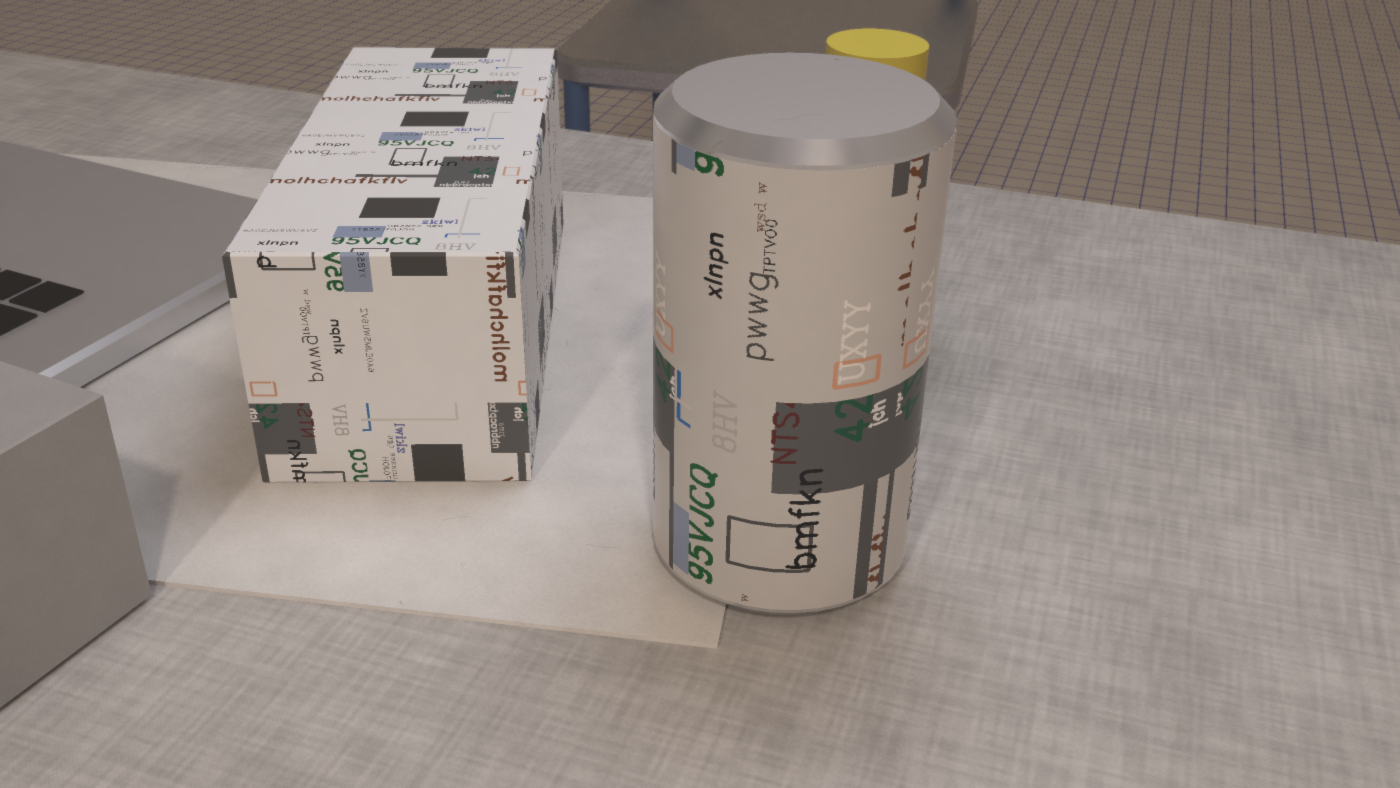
The distance from the camera to the can at pixel (792, 322) is 11in.
Of pixel (746, 101) and pixel (229, 454), the shallower in depth is pixel (746, 101).
Out of pixel (669, 487) and pixel (1157, 160), closest to the camera is pixel (669, 487).
Looking through the camera, the box at pixel (405, 272) is about 14in away.
Pixel (1237, 110) sits 108in from the camera.
Of the pair pixel (1394, 168) and pixel (342, 356), the one farther out is pixel (1394, 168).
The vector from the can at pixel (792, 322) to the box at pixel (405, 272) has a length of 4in.
